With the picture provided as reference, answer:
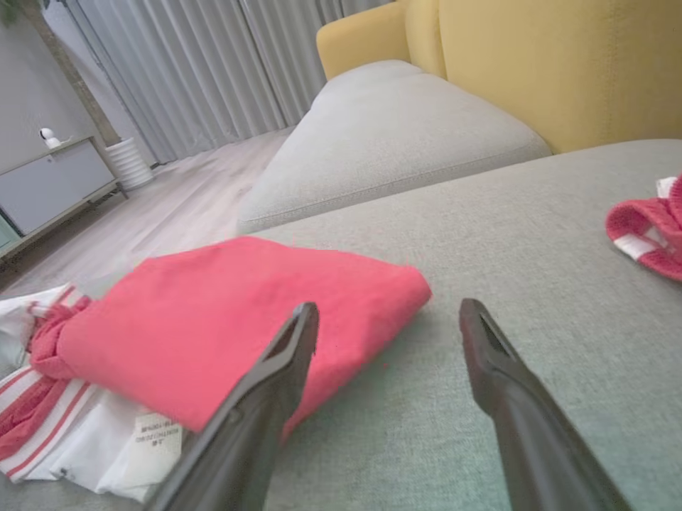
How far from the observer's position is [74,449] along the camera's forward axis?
186 mm

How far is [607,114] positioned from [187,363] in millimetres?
566

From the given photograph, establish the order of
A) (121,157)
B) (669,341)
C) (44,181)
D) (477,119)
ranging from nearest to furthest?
1. (669,341)
2. (477,119)
3. (44,181)
4. (121,157)

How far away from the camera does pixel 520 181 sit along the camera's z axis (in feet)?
1.069

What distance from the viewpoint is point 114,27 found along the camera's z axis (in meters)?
3.337

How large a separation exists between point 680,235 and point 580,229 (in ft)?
0.281

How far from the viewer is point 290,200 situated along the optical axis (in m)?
0.594

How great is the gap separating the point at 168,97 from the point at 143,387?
13.319ft

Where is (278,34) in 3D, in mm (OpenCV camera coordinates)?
(-540, -1939, 3281)

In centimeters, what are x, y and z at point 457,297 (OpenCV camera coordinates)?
(7.1, 2.6, 20.6)

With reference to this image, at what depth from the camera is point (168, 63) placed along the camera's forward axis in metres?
3.460

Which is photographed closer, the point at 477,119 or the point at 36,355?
the point at 36,355

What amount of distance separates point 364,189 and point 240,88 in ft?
11.282

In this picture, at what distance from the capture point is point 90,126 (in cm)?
318.4

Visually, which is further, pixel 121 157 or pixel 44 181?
pixel 121 157

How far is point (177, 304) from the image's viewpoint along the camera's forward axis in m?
0.217

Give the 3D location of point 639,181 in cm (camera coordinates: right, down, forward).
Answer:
(24.6, -6.3, 26.4)

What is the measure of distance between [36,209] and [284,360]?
8.984 feet

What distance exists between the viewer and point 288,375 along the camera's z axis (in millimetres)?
83

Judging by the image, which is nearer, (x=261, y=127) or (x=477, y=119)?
(x=477, y=119)

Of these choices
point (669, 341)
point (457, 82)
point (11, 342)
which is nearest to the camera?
point (669, 341)

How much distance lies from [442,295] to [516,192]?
0.156 metres

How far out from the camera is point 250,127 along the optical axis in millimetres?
3683
